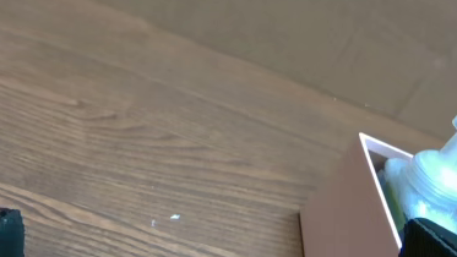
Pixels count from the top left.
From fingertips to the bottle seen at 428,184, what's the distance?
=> Roughly 23.6 centimetres.
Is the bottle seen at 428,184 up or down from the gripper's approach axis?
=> Down.
